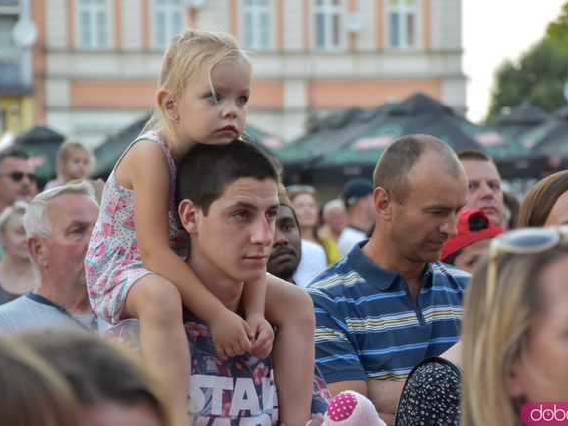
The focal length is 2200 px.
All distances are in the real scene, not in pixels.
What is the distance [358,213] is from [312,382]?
1338cm

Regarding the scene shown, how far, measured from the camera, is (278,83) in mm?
73227

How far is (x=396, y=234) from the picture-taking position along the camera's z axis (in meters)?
8.02

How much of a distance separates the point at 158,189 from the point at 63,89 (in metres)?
66.2

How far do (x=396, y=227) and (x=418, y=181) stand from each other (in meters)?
0.20

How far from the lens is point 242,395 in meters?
5.99

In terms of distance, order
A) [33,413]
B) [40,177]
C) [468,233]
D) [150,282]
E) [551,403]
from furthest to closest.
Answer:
1. [40,177]
2. [468,233]
3. [150,282]
4. [551,403]
5. [33,413]

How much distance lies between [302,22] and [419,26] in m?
4.05

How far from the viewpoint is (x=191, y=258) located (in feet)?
20.4

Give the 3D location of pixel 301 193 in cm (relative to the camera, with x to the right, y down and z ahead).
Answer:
(17, -18, 2088)

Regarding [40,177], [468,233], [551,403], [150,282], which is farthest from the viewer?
[40,177]

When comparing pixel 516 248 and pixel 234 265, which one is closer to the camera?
pixel 516 248

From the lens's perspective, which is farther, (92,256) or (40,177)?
(40,177)

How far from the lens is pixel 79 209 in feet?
31.8

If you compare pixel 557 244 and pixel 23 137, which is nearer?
pixel 557 244

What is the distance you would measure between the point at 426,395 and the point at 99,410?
258 centimetres

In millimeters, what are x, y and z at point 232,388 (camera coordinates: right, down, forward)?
(-141, 477, 5983)

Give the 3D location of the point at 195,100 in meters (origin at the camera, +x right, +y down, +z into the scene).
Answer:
(-0.25, -0.32, 6.32)

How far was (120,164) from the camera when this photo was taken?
634 cm

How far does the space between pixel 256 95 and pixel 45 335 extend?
232 ft

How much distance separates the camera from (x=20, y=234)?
12976 mm

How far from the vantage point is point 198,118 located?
20.6ft

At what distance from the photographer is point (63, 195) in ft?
32.1
